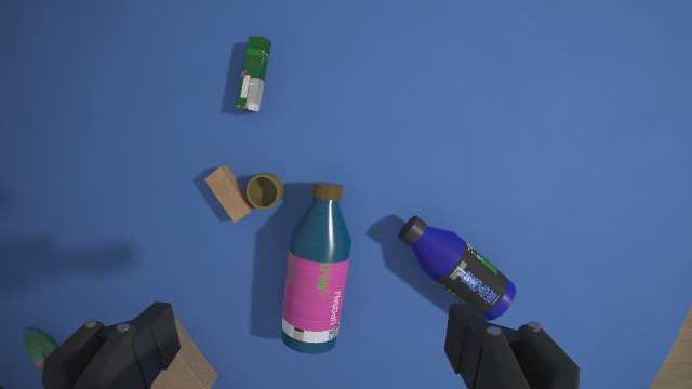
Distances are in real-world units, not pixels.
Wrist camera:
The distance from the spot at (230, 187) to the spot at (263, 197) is 39 millimetres.
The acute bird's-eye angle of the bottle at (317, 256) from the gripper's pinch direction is 82 deg.
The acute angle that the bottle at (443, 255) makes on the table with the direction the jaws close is 39 deg.
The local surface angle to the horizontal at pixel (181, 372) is 0 deg.
